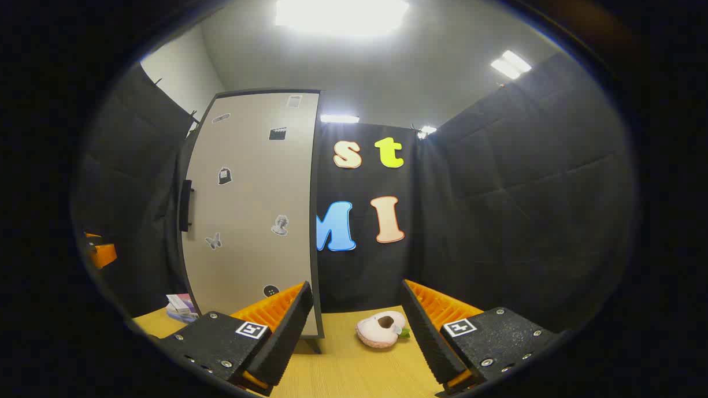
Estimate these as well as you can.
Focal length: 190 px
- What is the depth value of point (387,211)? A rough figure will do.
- 1148 mm
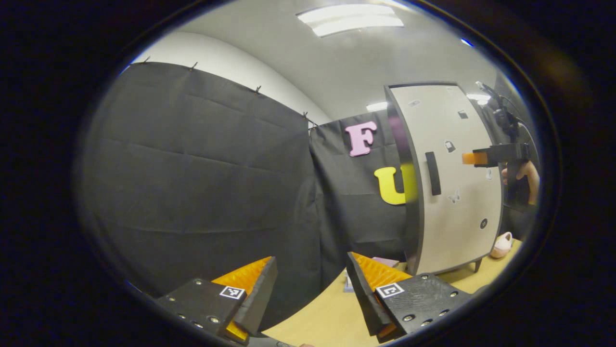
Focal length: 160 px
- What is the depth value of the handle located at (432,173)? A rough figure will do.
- 358 mm
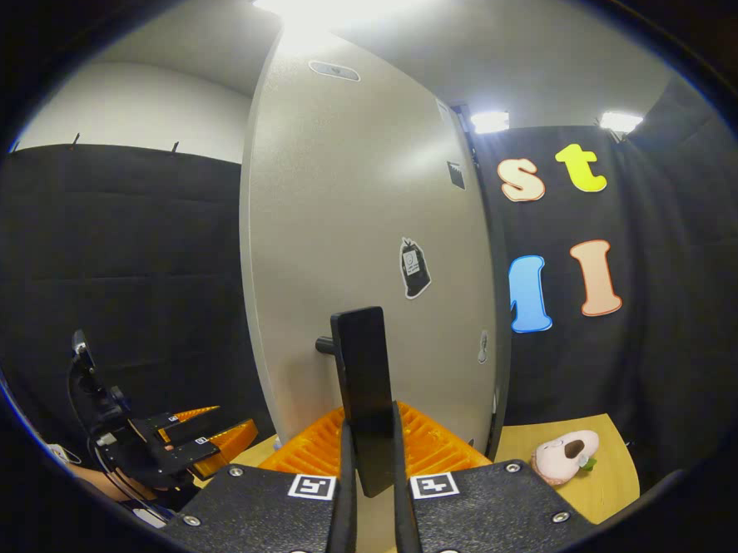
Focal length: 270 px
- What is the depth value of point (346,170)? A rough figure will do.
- 166 mm
